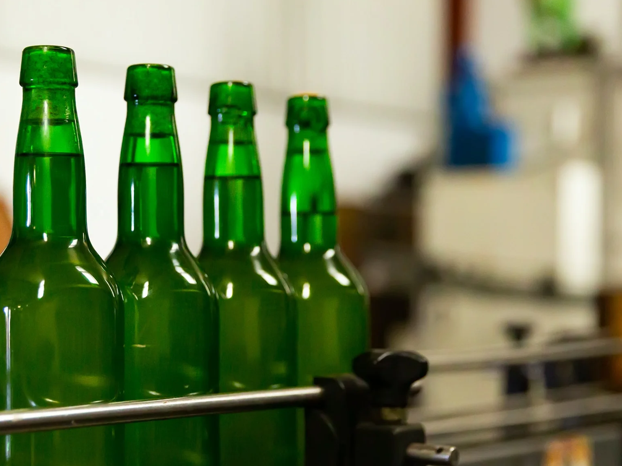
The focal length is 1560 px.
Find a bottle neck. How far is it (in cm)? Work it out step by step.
Position in the image: (48, 167)
Endpoints: (48, 87), (50, 237)
Size in the image = sqrt((50 - 48)^2 + (237 - 87)^2) = 150 px
True size: about 8.3 cm
Depth = focal length * true size / size in the image = 1560 * 8.3 / 150 = 86.3 cm
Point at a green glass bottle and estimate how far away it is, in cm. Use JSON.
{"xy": [47, 345], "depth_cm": 84.6}
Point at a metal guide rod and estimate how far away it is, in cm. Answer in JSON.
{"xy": [534, 414], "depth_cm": 154.3}
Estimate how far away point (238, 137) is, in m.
0.981
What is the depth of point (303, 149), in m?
1.049
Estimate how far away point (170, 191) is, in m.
0.930
